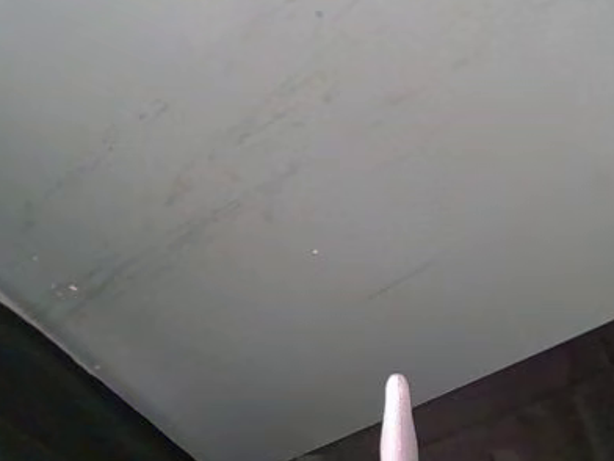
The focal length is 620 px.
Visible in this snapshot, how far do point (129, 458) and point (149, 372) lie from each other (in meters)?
0.130

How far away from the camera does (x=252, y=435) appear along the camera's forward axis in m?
0.939

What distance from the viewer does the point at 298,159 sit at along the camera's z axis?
695 millimetres

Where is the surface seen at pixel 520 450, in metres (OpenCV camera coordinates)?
(0.125, 0.129, 0.345)

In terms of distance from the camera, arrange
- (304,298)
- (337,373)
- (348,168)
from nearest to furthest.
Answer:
(348,168), (304,298), (337,373)

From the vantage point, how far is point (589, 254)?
67.5cm

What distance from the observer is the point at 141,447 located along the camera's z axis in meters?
0.919

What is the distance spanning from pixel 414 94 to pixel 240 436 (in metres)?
0.593

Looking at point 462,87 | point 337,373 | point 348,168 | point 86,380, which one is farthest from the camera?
point 86,380

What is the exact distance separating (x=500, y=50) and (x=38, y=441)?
79.4 cm

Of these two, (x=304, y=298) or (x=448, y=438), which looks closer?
(x=448, y=438)

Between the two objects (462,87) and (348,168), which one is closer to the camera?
(462,87)

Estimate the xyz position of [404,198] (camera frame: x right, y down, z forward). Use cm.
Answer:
(11.1, -3.6, 69.0)

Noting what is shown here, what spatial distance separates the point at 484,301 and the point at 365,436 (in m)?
0.344

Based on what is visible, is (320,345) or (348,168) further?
(320,345)

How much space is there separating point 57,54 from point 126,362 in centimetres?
44.3

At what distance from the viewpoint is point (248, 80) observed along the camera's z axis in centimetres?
66.4

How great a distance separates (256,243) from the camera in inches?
30.08

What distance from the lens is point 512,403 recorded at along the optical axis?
37.5 centimetres

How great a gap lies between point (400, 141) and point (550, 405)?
36.7 centimetres

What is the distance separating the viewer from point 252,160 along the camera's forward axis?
0.709 meters

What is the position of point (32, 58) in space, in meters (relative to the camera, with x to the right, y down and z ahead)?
(-0.298, -0.187, 0.706)

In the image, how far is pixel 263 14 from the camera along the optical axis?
2.056 feet
